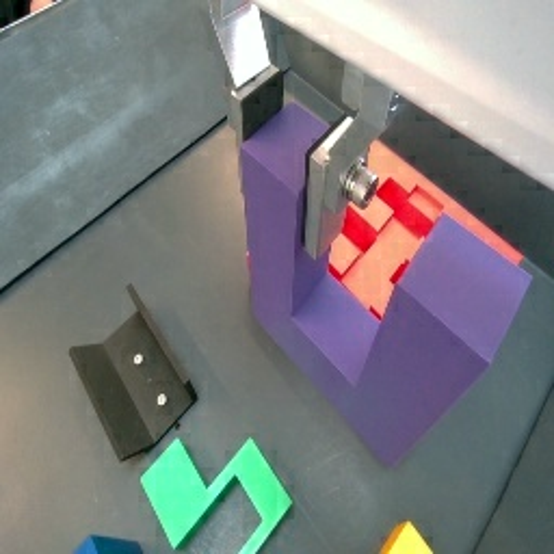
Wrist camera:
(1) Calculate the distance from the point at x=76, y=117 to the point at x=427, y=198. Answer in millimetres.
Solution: They're about 490 millimetres apart.
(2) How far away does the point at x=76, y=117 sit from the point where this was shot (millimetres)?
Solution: Depth: 476 millimetres.
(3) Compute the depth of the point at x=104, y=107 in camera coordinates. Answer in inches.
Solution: About 19.4 inches from the camera.
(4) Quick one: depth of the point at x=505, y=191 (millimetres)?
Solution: Roughly 444 millimetres.
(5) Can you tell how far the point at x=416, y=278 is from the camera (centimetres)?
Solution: I'd say 14.6 centimetres.
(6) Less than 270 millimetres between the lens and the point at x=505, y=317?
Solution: yes
